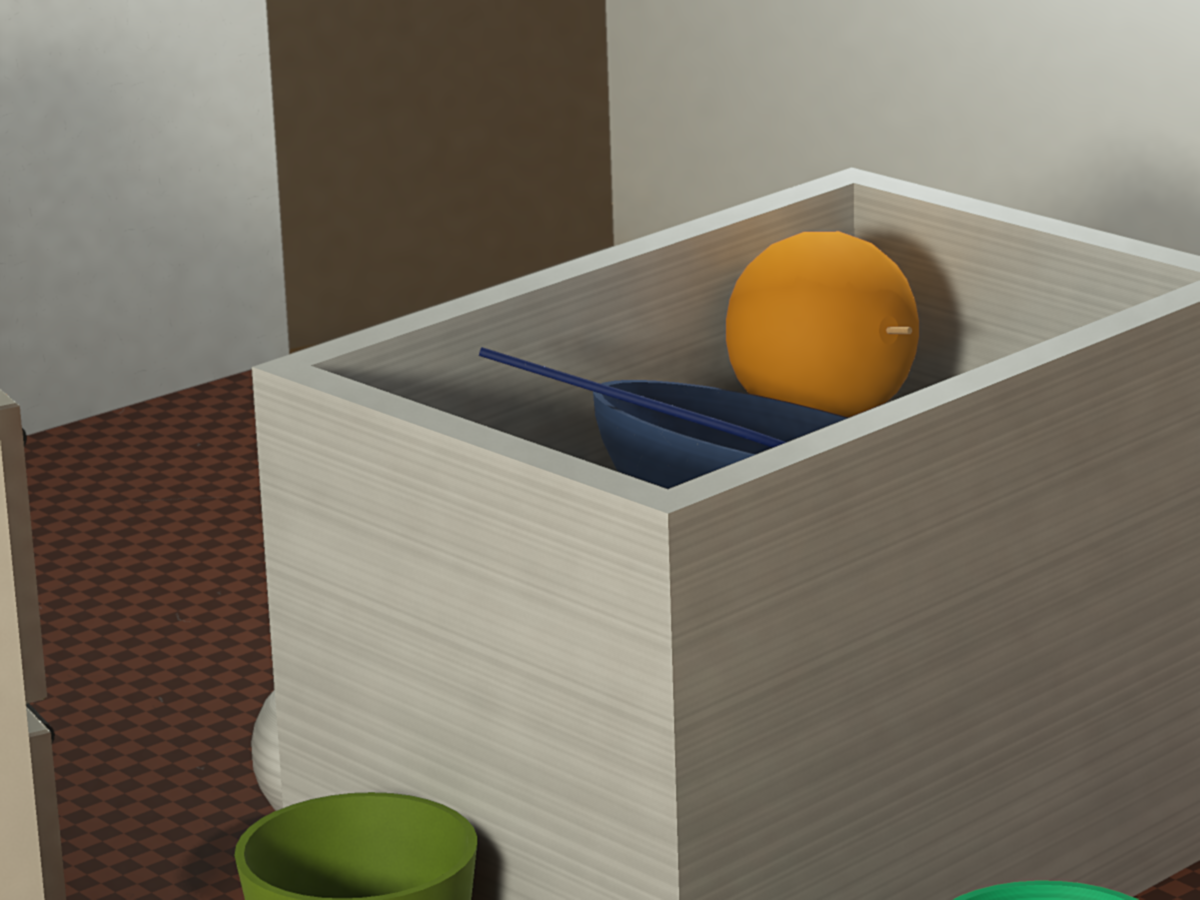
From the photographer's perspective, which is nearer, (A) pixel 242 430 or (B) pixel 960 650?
(B) pixel 960 650

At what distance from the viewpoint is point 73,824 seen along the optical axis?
4.846ft

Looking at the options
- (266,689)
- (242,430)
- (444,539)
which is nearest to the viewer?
(444,539)

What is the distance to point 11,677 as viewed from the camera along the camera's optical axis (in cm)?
126.1

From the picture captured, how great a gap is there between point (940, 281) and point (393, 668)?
0.29 m

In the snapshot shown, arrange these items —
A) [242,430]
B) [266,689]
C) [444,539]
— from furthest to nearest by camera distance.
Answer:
[242,430] → [266,689] → [444,539]

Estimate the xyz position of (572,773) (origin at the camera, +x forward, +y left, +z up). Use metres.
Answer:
(1.237, 0.009, -0.104)

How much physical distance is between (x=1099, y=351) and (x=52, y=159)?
27.64 inches

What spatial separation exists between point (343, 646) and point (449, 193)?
269.5 cm

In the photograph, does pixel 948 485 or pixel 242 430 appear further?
pixel 242 430

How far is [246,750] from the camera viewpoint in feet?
5.03

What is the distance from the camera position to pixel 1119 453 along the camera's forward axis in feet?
4.34

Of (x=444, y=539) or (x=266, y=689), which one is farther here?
(x=266, y=689)

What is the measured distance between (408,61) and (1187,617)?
2.61 meters

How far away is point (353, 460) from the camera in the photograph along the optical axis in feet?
4.19

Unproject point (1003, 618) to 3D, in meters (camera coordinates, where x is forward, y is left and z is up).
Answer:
(1.299, -0.136, -0.057)

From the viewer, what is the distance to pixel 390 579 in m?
1.28

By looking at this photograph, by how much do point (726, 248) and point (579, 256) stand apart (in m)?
2.64

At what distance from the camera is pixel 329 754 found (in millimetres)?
1334

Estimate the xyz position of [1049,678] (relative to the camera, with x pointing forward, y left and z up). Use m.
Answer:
(1.326, -0.155, -0.079)

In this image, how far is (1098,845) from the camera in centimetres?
137.1

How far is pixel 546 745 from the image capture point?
1243 millimetres

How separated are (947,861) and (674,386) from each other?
0.20 metres
